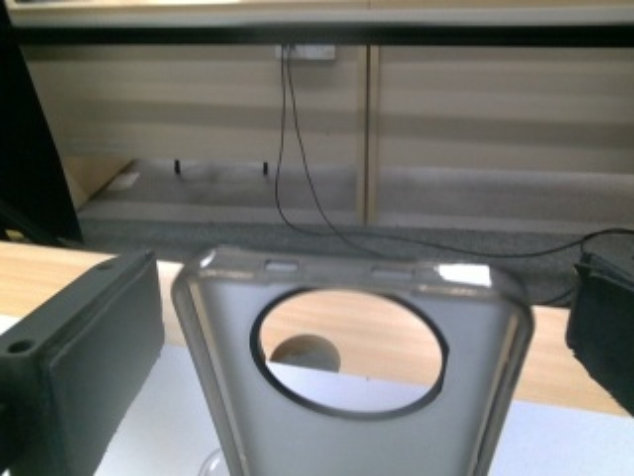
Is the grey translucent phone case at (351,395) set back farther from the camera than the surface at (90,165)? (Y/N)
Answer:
N
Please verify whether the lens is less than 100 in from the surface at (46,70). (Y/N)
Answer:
Y
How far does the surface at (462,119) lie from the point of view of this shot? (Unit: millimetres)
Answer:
1275 mm
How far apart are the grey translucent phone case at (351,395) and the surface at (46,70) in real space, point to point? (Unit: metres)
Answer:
1.567 m
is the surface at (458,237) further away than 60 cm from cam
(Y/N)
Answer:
Y
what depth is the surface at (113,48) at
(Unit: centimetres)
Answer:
130.7 cm
